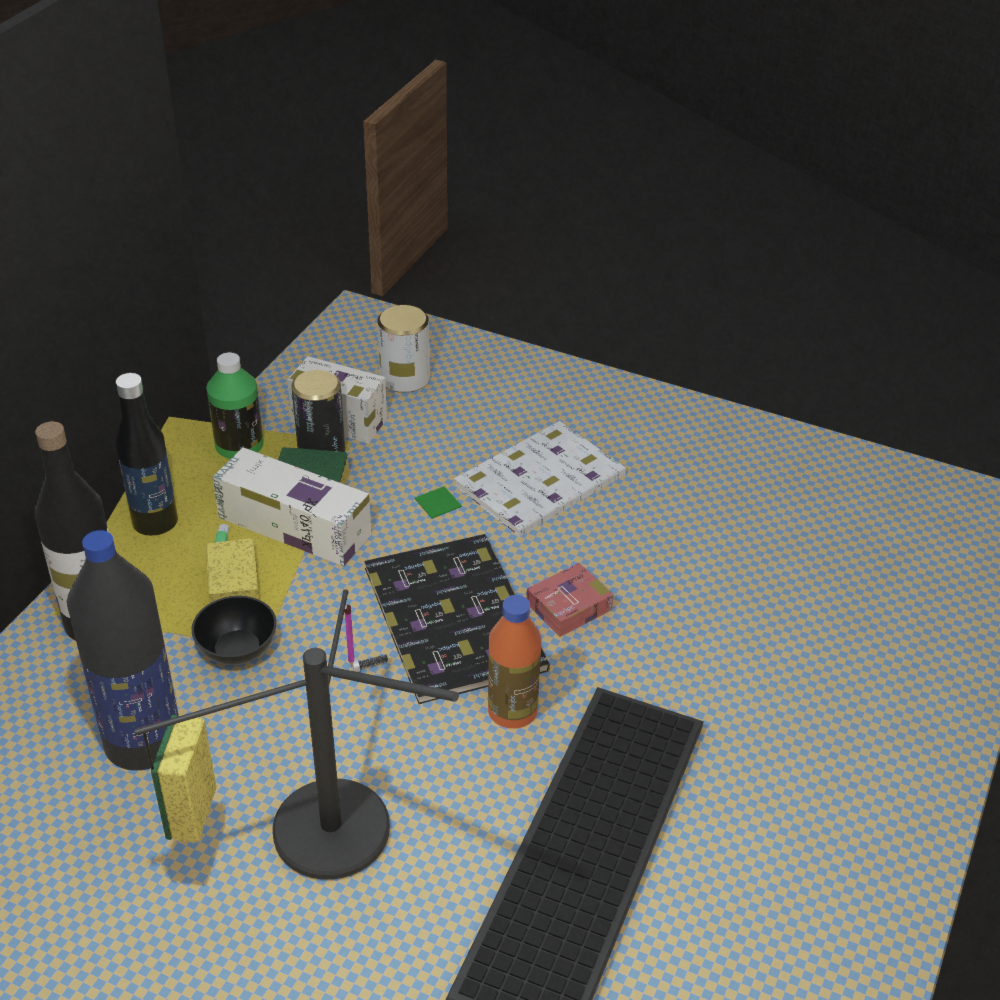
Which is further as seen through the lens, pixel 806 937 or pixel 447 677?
pixel 447 677

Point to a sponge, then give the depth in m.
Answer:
(184, 780), 1.394 m

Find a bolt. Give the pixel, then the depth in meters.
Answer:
(369, 662), 1.746 meters

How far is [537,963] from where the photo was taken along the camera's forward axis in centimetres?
144.5

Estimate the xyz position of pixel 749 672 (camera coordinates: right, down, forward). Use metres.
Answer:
(0.300, 0.207, 1.758)

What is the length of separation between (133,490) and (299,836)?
0.546 meters

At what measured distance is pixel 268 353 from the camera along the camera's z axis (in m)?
3.464

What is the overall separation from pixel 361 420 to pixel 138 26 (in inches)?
27.09

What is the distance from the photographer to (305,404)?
1954 mm

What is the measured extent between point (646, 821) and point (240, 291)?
2396mm

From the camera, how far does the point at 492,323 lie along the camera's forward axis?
357.2 cm

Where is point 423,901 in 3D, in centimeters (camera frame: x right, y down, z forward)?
(-7.9, 41.5, 151.4)

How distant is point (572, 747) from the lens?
5.415 ft

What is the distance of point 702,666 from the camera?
1.764 m

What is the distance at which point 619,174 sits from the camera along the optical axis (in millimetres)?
4128

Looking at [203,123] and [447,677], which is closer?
[447,677]

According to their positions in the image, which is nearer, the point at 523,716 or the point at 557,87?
the point at 523,716

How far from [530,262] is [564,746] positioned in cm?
229.2

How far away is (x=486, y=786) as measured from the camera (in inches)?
63.98
